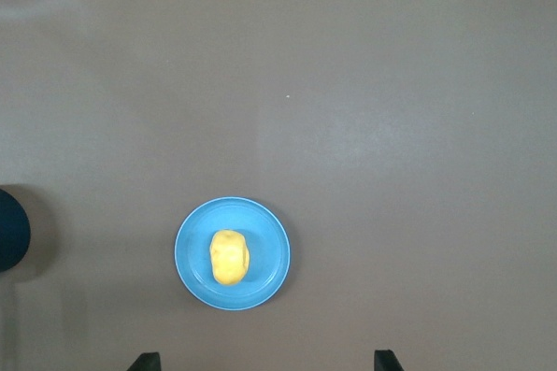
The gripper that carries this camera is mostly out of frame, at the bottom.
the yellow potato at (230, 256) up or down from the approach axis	down
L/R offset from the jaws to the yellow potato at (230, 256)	8.5 centimetres to the left
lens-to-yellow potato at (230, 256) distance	58.4 centimetres
